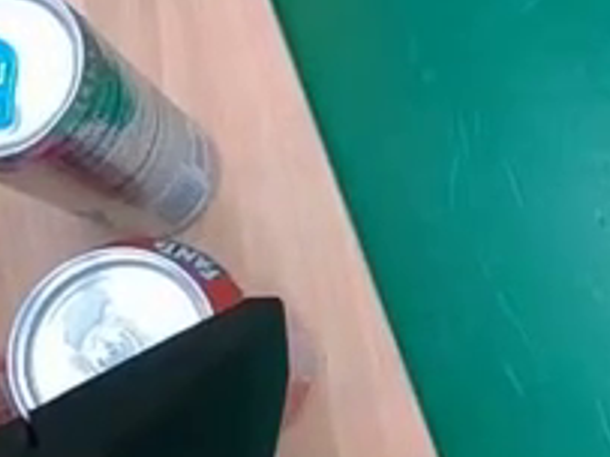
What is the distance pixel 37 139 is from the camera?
0.898 feet

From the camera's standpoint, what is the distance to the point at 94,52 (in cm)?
28.1

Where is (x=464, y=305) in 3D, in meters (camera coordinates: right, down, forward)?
(0.069, 0.033, 0.418)

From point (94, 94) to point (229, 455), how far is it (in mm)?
204

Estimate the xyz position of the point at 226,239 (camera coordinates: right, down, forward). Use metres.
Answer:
(-0.029, 0.004, 0.397)

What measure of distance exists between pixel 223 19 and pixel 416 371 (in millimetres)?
168

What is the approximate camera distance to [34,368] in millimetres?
273

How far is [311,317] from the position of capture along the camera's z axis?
383 mm

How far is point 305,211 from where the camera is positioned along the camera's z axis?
0.393 meters

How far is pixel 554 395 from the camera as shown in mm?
403

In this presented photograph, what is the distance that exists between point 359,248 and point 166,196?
7.7 centimetres

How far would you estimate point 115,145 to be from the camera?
0.306 m

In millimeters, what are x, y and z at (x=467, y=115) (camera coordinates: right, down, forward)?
(73, -51, 434)

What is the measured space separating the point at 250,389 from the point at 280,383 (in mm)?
11

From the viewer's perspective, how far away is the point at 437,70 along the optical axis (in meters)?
0.440

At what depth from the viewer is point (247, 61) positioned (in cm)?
41.1

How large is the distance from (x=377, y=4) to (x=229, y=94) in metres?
0.091

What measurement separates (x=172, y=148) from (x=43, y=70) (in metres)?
0.075
